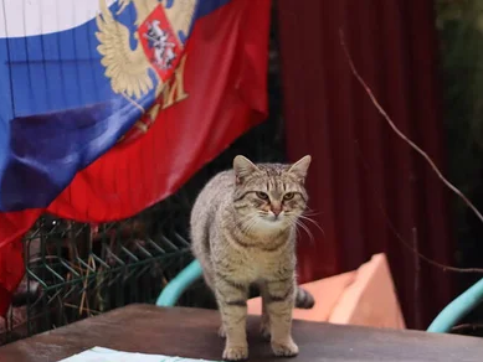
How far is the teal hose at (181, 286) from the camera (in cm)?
246.9
